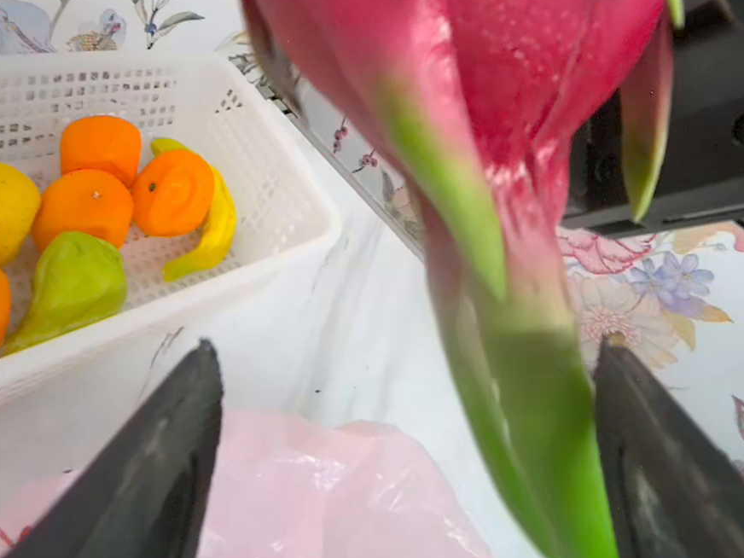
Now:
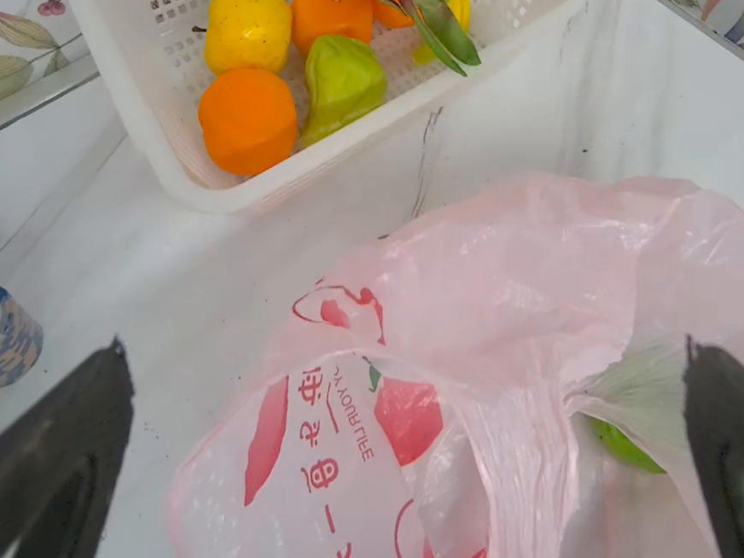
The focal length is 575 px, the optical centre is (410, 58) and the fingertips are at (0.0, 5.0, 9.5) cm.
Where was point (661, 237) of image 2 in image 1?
[353, 479]
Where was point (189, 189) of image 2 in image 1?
out of view
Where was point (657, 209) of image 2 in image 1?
[353, 448]
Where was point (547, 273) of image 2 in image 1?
[237, 515]
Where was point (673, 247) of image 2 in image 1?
[363, 491]
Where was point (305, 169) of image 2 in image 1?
out of view
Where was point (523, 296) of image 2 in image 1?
[209, 544]
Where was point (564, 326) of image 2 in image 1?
out of view
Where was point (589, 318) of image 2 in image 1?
out of view
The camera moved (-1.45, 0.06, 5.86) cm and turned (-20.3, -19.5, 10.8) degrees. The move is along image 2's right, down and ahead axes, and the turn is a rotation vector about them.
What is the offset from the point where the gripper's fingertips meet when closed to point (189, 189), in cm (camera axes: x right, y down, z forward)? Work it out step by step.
Same point in image 1: out of view, so can't triangulate
Depth by eye ≈ 31.8 cm
Right of the camera ≈ -12.2 cm
Down from the camera ≈ 6.8 cm
Offset = (right, down, depth) − fingertips = (-12.2, 6.8, 31.8) − (0.0, 5.0, 9.5) = (-12.2, 1.8, 22.3) cm
If I closed now, would that point be between the fingertips? no
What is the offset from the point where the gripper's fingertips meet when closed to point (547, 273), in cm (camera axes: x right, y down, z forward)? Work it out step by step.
Same point in image 1: (237, 515)
Lens distortion: small, but non-square pixels can throw off triangulation
Depth by eye ≈ 28.6 cm
Right of the camera ≈ 6.8 cm
Down from the camera ≈ 10.0 cm
Offset = (right, down, depth) − fingertips = (6.8, 10.0, 28.6) − (0.0, 5.0, 9.5) = (6.8, 5.0, 19.1) cm
If I closed now, would that point be between the fingertips? no
